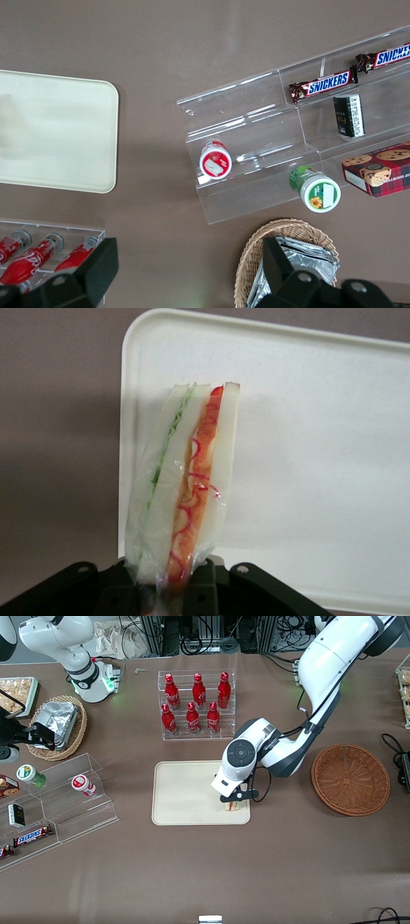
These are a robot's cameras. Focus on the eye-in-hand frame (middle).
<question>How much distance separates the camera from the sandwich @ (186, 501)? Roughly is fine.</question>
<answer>12 cm</answer>
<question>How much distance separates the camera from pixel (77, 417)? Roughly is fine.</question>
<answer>22 cm</answer>
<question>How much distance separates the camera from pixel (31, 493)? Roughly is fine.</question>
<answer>25 cm</answer>
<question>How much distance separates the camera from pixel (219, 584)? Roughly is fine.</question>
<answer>9 cm</answer>
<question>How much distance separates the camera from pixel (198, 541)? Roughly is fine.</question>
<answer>11 cm</answer>
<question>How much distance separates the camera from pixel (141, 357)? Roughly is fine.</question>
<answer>20 cm</answer>
